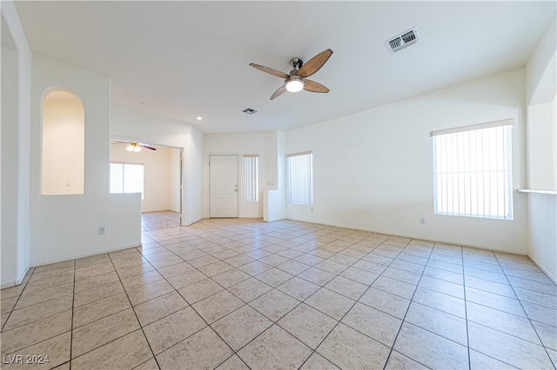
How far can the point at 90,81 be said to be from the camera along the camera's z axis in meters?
3.04

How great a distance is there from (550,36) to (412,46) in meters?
1.36

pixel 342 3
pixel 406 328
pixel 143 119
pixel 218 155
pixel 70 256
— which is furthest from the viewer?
pixel 218 155

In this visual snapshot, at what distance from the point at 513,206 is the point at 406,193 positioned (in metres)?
1.41

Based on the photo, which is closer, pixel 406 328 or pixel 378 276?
pixel 406 328

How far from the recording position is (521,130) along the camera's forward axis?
2.95 meters

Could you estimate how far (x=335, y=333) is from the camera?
4.82 ft

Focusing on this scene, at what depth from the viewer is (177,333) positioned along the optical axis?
4.78 feet

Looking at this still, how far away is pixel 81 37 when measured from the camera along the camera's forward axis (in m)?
2.33

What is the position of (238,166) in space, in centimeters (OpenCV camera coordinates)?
(-134, -63, 663)

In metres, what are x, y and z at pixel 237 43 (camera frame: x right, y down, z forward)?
(-0.51, -1.74, 2.41)

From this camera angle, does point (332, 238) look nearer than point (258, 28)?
No

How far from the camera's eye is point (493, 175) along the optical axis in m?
3.20

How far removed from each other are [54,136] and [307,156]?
5.67 m

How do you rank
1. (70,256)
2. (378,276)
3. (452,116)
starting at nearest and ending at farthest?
(378,276) < (70,256) < (452,116)

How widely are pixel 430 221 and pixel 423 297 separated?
7.77 feet

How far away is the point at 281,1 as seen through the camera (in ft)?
6.10

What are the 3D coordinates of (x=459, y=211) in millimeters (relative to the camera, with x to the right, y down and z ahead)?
(3229, 475, 3502)

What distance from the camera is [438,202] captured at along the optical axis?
3699 millimetres

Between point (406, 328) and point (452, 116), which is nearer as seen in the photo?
point (406, 328)

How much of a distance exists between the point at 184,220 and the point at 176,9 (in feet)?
15.3

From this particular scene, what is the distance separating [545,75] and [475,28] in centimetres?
107

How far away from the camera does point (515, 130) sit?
2992mm
